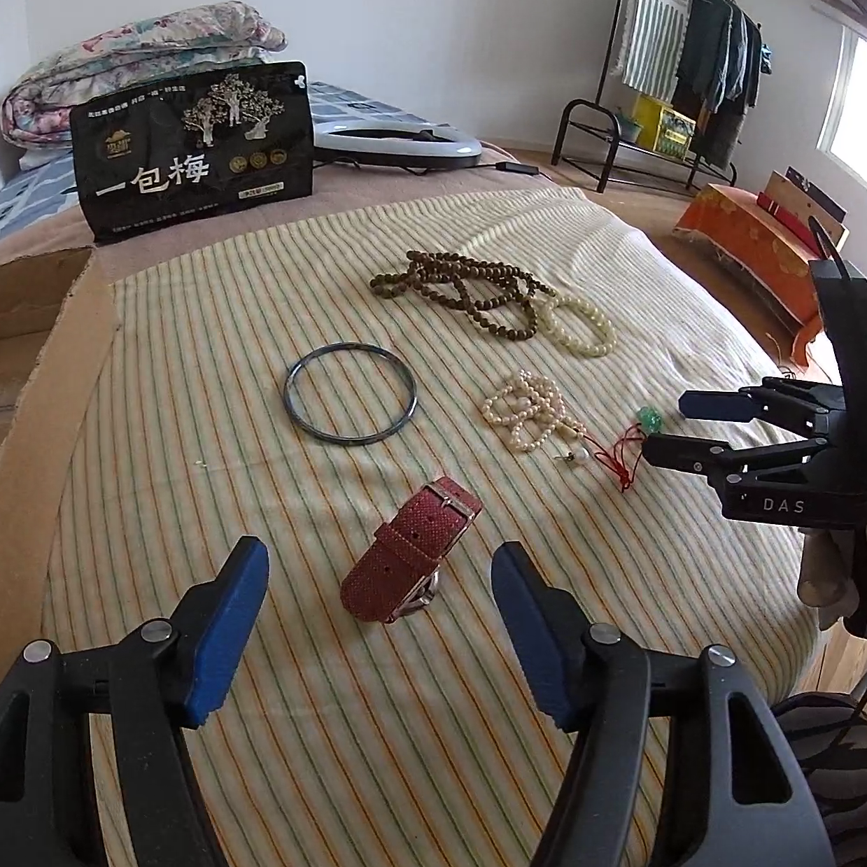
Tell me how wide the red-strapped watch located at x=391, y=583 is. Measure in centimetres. 2.2 cm
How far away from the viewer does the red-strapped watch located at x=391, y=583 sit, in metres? It's roughly 0.126 m from the lens.
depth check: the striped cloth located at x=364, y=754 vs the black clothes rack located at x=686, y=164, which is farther the black clothes rack
